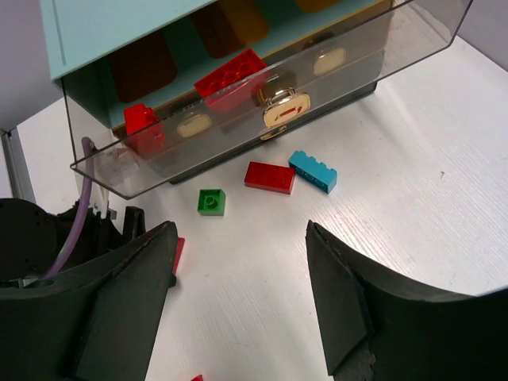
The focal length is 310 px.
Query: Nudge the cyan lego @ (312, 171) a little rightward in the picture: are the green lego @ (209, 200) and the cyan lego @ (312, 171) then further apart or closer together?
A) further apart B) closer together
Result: A
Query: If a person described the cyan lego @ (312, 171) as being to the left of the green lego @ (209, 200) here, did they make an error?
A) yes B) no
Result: A
